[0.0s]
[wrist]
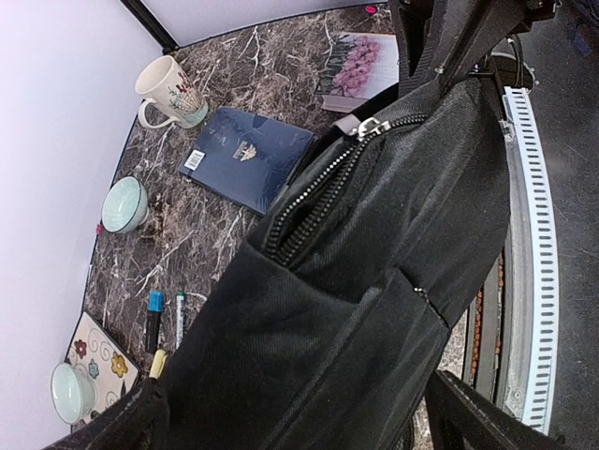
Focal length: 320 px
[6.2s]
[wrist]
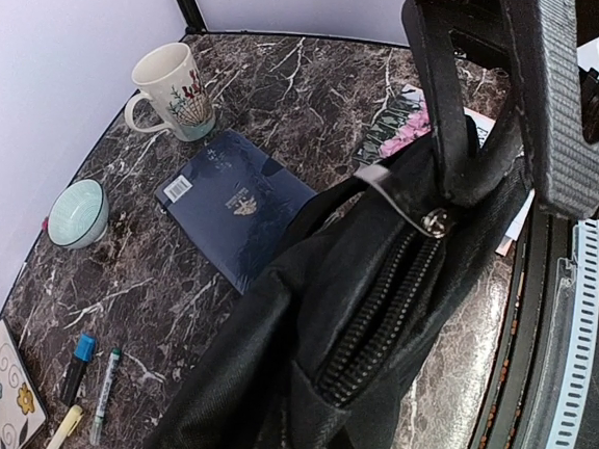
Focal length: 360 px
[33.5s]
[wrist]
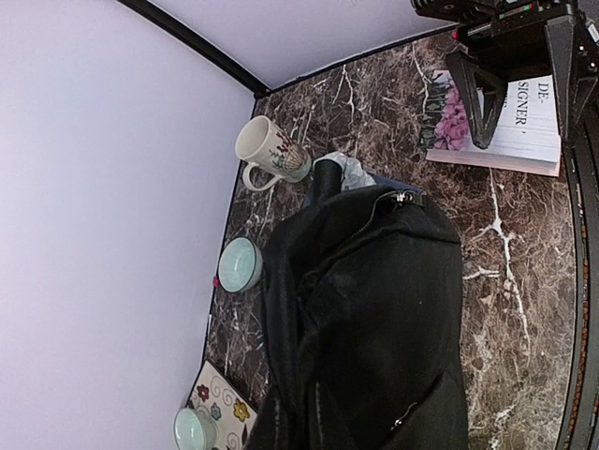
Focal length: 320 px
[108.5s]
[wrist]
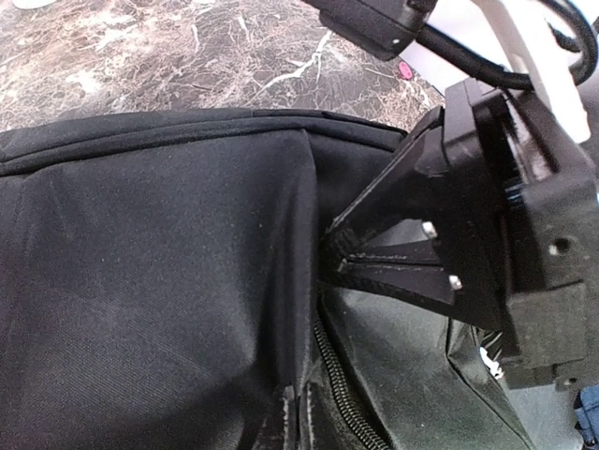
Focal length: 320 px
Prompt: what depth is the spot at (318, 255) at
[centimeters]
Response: 12.5 centimeters

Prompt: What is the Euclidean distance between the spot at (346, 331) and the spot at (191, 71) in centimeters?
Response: 23.2 centimeters

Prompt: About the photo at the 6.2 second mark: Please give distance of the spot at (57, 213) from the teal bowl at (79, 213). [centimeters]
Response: 3.6 centimeters

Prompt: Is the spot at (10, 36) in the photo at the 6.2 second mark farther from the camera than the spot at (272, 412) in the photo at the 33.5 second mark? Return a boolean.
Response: true

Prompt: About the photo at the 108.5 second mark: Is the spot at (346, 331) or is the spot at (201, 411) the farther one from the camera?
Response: the spot at (346, 331)

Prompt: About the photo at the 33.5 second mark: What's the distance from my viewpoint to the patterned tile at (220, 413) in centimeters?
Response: 59.4 centimeters

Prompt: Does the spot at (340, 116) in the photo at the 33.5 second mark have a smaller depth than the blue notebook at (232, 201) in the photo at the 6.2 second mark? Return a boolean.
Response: false

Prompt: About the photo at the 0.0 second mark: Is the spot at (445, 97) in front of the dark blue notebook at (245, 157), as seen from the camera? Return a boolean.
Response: true

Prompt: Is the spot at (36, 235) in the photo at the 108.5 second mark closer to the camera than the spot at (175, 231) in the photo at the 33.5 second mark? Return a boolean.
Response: true

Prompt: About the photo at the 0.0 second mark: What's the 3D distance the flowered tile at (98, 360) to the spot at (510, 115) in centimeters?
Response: 83.3 centimeters

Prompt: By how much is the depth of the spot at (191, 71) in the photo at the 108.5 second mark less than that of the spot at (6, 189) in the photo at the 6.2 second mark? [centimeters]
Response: 22.1 centimeters

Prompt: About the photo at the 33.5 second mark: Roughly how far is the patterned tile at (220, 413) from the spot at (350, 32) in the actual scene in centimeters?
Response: 91.7 centimeters

